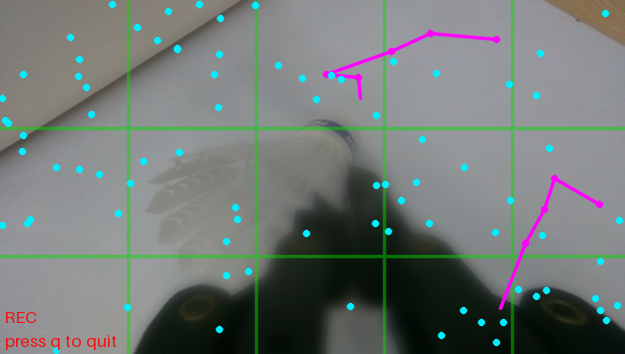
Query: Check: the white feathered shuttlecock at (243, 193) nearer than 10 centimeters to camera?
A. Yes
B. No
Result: B
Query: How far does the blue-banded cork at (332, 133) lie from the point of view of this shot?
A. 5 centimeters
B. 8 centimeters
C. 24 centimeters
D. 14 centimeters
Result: D
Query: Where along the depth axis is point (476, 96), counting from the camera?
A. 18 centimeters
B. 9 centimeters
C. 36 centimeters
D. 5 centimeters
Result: A
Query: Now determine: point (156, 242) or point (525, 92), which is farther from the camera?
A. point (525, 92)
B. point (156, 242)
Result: A
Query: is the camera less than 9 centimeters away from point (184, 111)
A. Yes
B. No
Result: B
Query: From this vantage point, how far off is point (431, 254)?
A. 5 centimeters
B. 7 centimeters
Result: B
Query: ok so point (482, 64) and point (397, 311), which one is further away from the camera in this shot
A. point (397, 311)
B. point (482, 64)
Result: B
